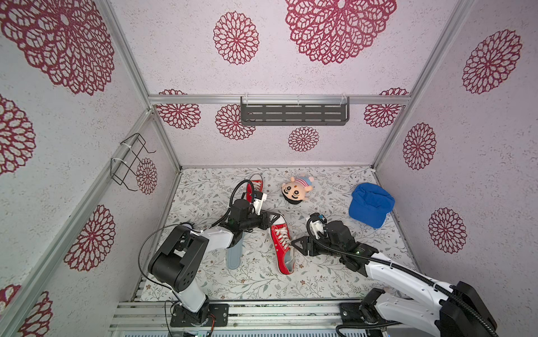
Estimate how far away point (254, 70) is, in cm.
86.7
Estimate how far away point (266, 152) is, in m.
1.214
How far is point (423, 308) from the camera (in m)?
0.527
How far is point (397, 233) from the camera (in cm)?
97.1
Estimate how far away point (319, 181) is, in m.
1.172
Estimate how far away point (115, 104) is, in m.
0.769
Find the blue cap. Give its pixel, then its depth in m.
(370, 205), 1.023 m
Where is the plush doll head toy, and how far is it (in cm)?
(294, 191), 101.7 cm
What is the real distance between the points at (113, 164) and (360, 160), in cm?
122.1
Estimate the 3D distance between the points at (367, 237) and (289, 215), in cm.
36.8
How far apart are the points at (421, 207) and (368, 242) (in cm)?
27.6
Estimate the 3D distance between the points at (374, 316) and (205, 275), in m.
0.620
